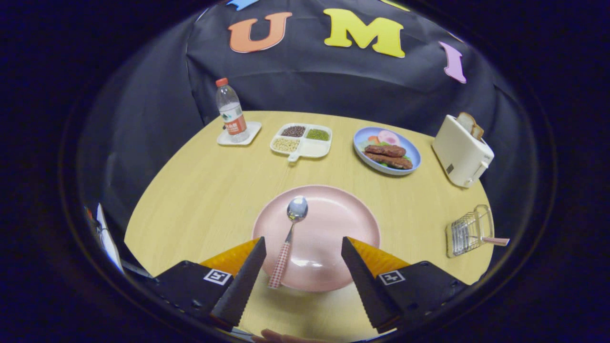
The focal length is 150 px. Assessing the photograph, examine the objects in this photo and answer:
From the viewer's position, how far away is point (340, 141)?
442 mm

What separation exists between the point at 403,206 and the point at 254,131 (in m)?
0.494

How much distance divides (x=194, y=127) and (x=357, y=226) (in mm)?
965

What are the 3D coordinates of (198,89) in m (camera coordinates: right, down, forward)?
(-0.651, -0.572, 0.565)

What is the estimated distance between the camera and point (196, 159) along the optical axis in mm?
386

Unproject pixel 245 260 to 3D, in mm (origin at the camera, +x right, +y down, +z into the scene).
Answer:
(-49, 76, 92)

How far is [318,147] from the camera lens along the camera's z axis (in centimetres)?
40.0

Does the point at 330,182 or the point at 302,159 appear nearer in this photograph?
the point at 330,182

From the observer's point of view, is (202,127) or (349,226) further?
(202,127)

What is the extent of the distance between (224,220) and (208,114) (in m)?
0.849

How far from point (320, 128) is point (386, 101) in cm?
39.8

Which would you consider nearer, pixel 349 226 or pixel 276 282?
pixel 276 282

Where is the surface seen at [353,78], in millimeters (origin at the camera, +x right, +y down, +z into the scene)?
(188, -473, 511)

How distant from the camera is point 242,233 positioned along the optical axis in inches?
9.62

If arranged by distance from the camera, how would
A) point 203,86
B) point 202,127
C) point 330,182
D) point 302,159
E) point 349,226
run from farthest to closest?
point 202,127, point 203,86, point 302,159, point 330,182, point 349,226

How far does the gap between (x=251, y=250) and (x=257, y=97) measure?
2.521ft

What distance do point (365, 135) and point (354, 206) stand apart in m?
0.286

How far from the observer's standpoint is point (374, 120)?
652 millimetres

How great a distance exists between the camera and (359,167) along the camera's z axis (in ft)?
1.194

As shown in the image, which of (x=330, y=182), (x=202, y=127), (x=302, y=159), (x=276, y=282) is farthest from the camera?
(x=202, y=127)

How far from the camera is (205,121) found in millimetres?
771

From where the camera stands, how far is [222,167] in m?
0.364

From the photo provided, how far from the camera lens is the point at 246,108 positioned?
69.6 centimetres
